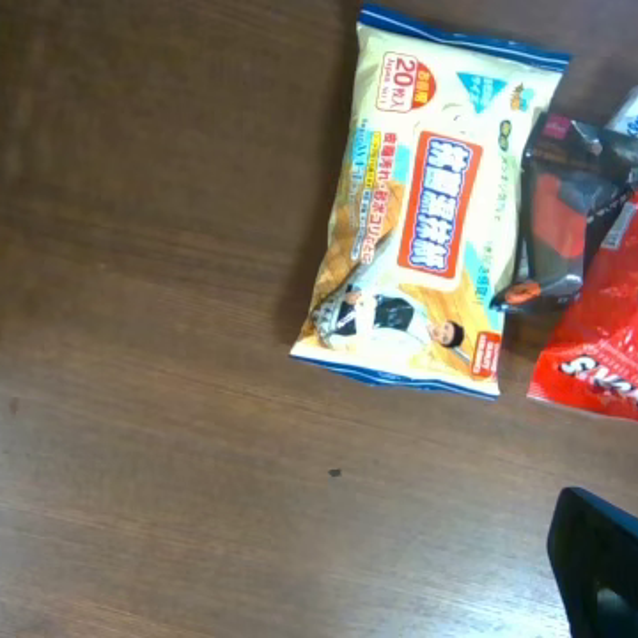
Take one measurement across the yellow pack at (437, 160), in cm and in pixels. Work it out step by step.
Physical size ≈ 22.2 cm
Opposite edges: (390, 383), (464, 36)
Size in pixels = sqrt((464 - 390)^2 + (383 - 36)^2) = 355 px
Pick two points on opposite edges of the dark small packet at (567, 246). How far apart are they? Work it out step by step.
Physical size ≈ 11.9 cm
Opposite edges: (548, 310), (602, 130)
Size in pixels = sqrt((602 - 548)^2 + (310 - 130)^2) = 188 px
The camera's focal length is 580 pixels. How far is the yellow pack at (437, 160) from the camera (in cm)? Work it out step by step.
Depth = focal length * physical size / size in pixels = 580 * 22.2 / 355 = 36.3 cm
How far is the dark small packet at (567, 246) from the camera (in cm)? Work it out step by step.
Depth = focal length * physical size / size in pixels = 580 * 11.9 / 188 = 36.7 cm
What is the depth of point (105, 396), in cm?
37.9
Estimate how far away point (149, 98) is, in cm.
37.8
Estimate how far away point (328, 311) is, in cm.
34.9
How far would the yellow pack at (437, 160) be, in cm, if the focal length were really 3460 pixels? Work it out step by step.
Depth = focal length * physical size / size in pixels = 3460 * 22.2 / 355 = 216.4 cm
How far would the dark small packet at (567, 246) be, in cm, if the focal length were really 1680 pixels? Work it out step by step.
Depth = focal length * physical size / size in pixels = 1680 * 11.9 / 188 = 106.3 cm
